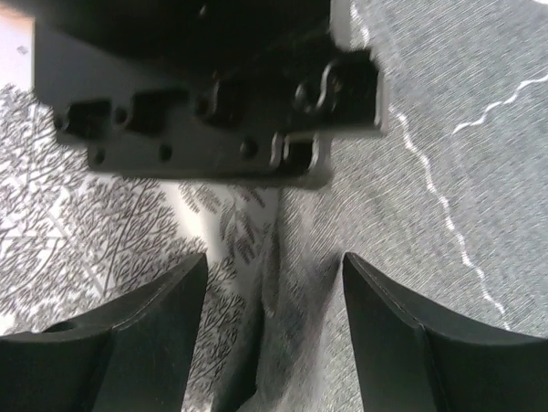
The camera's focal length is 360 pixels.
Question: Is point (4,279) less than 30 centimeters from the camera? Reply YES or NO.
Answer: YES.

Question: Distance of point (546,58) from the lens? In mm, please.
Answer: Point (546,58) sits about 190 millimeters away.

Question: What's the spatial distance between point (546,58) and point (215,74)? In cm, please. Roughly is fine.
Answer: Roughly 21 centimeters.

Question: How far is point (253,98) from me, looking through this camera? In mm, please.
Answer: It's 64 millimeters away.

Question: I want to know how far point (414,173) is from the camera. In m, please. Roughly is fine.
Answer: Point (414,173) sits about 0.17 meters away.

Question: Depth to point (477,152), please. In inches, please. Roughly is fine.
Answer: It's about 7 inches away.

